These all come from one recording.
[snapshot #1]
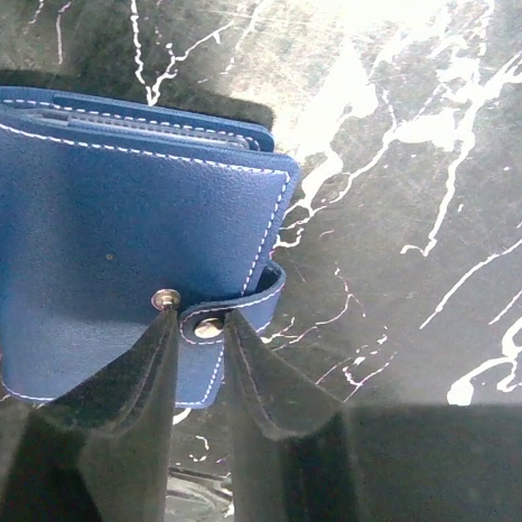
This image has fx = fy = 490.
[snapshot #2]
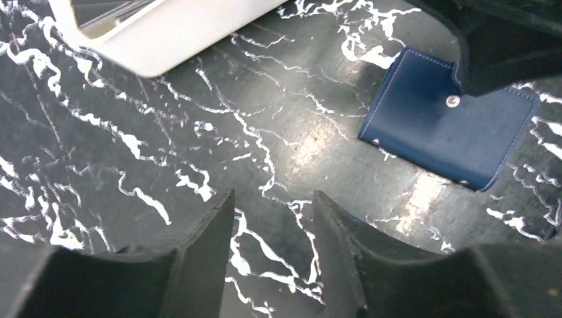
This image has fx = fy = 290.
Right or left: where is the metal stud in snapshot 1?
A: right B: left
B: left
